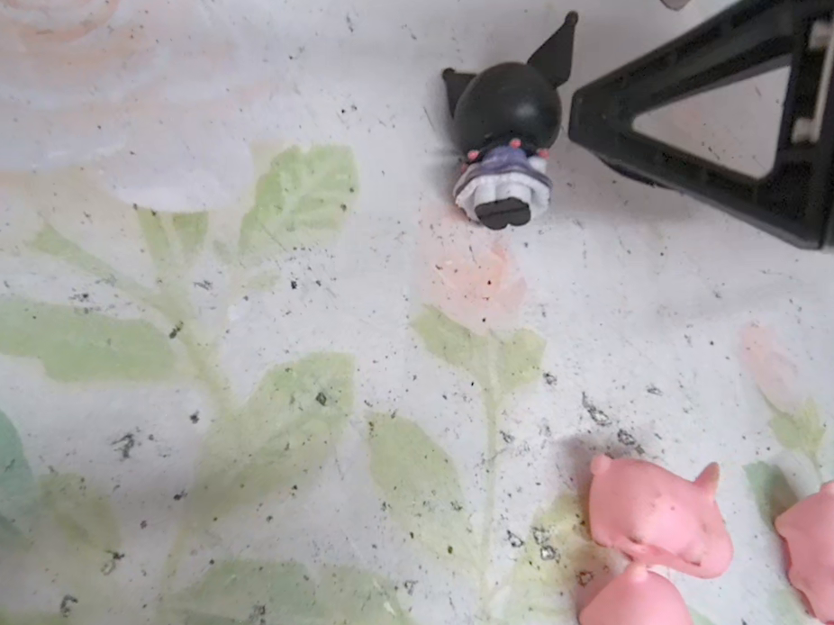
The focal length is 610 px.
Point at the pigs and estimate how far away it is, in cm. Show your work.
Location: (657, 528)
Edge pixels: (586, 511), (723, 522)
Span in pixels = sqrt((723 - 586)^2 + (522 - 511)^2) = 137 px
Real span ≈ 4.1 cm
Distance = focal length * real span / span in pixels = 610 * 4.1 / 137 = 18.3 cm
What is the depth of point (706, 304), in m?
0.270
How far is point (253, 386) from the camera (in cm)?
16.8
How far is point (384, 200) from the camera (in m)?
0.207
